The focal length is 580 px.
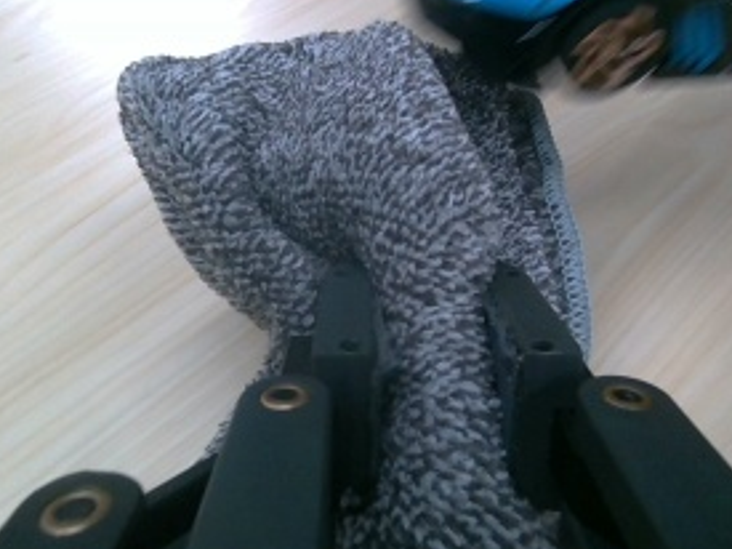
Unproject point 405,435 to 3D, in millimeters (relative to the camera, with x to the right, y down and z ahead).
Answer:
(6, 23, 83)

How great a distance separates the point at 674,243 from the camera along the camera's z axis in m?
0.194

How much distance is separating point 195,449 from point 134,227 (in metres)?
0.084

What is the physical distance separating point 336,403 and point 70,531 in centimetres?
3.4

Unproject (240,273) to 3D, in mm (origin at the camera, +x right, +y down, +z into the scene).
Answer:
(-23, 0, 107)

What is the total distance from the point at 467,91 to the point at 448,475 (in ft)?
0.289

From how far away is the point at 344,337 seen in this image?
0.262 ft

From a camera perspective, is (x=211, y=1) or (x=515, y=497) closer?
(x=515, y=497)

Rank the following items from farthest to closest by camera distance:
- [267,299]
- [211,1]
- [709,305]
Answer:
[211,1]
[709,305]
[267,299]

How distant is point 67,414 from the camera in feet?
0.563

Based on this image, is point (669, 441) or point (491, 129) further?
point (491, 129)

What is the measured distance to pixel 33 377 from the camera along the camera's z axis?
0.178 metres

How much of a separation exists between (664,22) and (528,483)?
0.289 feet

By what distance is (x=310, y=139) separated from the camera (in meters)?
0.109

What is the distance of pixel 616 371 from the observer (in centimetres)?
17.3

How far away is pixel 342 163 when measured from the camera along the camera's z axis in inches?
4.03

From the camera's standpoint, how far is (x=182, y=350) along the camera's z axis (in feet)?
0.594

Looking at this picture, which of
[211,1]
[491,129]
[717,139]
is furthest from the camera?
[211,1]

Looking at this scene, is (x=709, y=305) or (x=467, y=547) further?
(x=709, y=305)

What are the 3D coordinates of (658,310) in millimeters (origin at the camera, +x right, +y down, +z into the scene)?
(92, 11, 182)

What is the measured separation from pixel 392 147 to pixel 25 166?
0.599 ft

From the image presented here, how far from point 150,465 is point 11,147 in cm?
14.3

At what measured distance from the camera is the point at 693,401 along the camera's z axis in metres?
0.167
